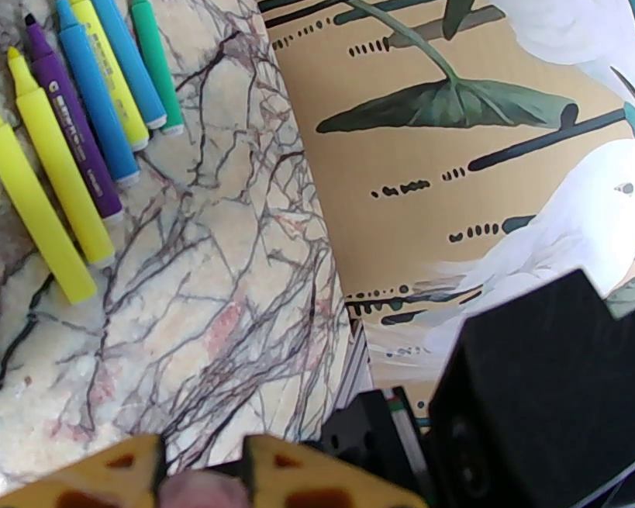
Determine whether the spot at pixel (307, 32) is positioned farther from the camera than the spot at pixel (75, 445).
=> Yes
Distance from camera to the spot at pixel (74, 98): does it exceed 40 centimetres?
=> No
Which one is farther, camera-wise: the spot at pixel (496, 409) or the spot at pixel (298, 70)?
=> spot at pixel (298, 70)
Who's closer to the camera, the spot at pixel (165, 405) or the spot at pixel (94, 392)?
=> spot at pixel (94, 392)
